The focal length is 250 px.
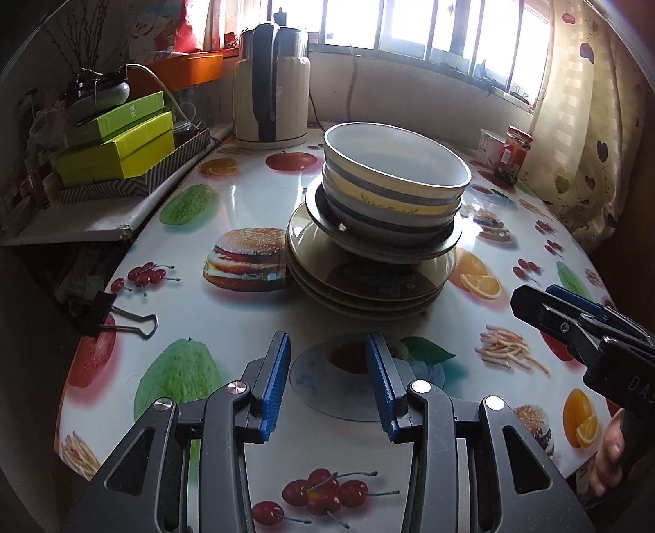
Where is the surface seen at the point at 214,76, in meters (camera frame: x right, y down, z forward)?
(-0.263, -0.468, 0.411)

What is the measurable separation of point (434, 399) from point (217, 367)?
0.468 feet

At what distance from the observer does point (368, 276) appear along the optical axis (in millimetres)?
181

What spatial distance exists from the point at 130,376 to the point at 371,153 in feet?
0.89

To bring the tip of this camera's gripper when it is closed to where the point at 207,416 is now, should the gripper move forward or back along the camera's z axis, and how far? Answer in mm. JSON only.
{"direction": "back", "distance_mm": 69}

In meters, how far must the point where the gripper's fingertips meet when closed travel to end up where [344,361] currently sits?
0.05

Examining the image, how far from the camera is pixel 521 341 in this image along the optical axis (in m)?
0.18

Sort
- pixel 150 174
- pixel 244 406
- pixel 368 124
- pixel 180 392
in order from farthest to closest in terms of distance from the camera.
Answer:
pixel 150 174
pixel 368 124
pixel 180 392
pixel 244 406

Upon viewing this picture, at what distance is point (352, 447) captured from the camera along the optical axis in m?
0.13

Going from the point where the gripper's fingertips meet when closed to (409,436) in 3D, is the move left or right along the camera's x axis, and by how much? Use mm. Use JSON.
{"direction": "right", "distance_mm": 27}

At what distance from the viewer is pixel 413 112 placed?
21.95 inches

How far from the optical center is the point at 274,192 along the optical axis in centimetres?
30.3

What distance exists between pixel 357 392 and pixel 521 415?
142 mm

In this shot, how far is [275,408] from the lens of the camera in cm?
8.1

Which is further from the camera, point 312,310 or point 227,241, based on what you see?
point 227,241

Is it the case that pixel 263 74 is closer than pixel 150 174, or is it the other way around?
pixel 263 74

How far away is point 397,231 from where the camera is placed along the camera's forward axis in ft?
0.51

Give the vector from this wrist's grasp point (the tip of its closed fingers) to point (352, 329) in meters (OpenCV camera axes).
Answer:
(0.020, 0.006, 0.055)

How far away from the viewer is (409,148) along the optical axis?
19.7 cm

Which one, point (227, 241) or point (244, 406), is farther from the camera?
point (227, 241)

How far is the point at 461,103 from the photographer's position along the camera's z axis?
1.685 ft

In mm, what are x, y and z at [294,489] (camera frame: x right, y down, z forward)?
(-18, 125, 107)

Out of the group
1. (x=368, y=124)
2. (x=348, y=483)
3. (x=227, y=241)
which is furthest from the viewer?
(x=227, y=241)

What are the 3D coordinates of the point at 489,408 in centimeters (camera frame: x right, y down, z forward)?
(5.4, 4.4, 6.1)

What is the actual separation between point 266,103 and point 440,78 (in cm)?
51.7

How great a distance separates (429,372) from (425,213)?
0.11 meters
